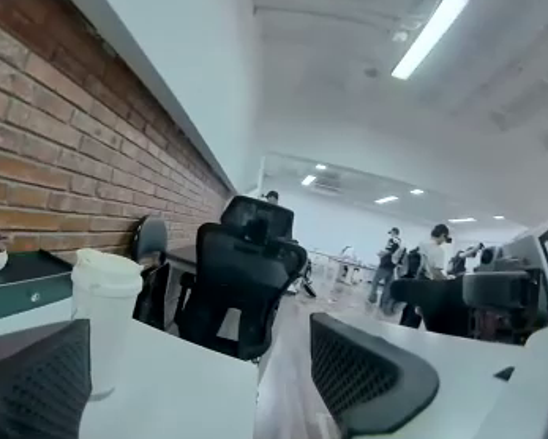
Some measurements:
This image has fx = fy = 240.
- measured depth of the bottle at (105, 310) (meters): 0.210
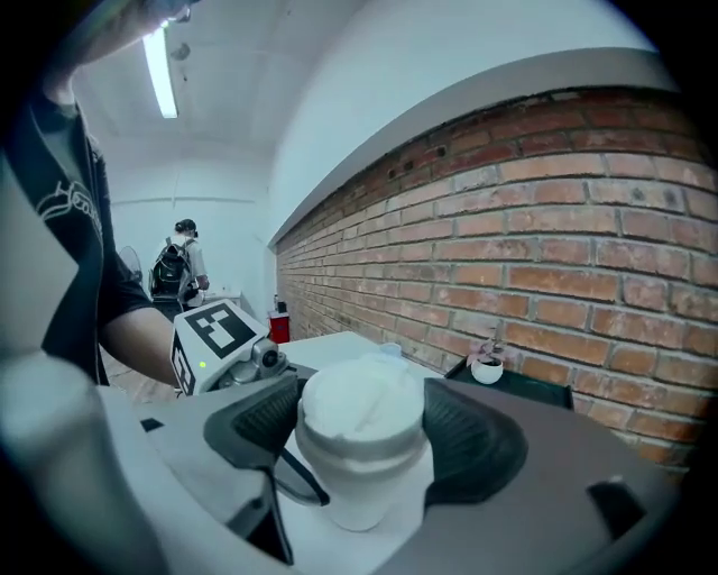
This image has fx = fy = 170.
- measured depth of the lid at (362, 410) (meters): 0.076
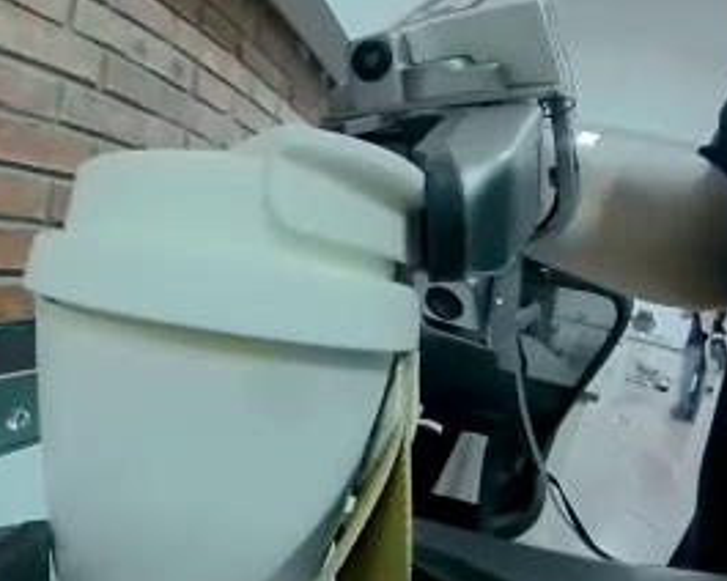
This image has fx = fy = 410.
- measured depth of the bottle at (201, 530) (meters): 0.057
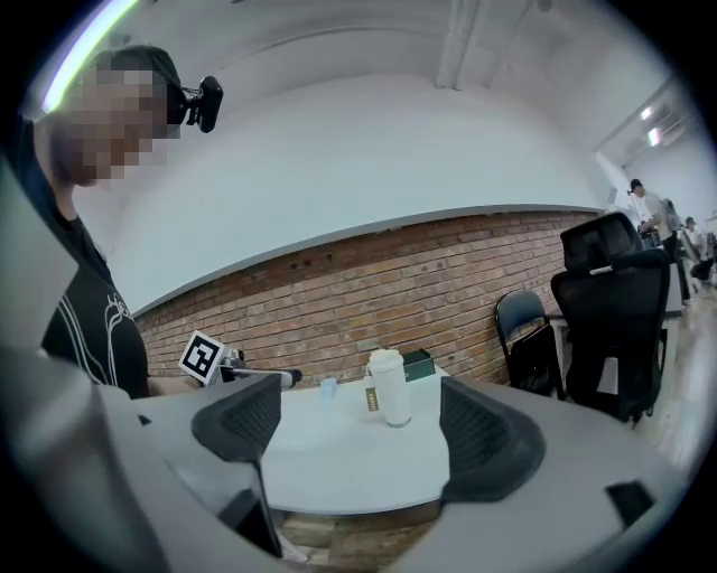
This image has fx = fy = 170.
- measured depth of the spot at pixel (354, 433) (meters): 0.376
